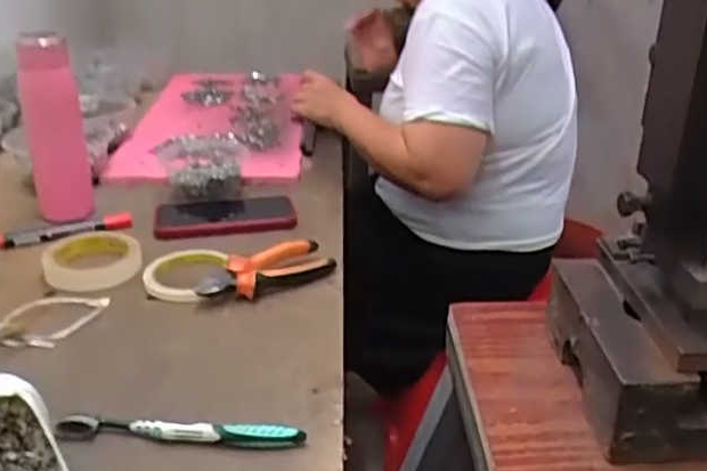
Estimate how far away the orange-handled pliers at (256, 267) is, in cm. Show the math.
Opposite edges: (196, 294), (331, 257)
True size parallel to the image plane ≈ 14.6 cm
Size in pixels = √((331 − 196)² + (294 − 257)²) = 140 px
Focal length ≈ 750 px
Distance from the camera = focal length × true size / size in pixels = 750 × 14.6 / 140 = 78.2 cm
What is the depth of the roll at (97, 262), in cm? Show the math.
Opposite edges: (42, 271), (142, 253)
True size parallel to the image plane ≈ 10.9 cm
Size in pixels = √((142 − 42)² + (271 − 253)²) = 102 px
Distance from the camera = focal length × true size / size in pixels = 750 × 10.9 / 102 = 80.1 cm
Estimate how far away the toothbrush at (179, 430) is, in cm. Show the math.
Opposite edges: (54, 426), (306, 438)
True size parallel to the image plane ≈ 18.9 cm
Size in pixels = √((306 − 54)² + (438 − 426)²) = 252 px
Distance from the camera = focal length × true size / size in pixels = 750 × 18.9 / 252 = 56.2 cm
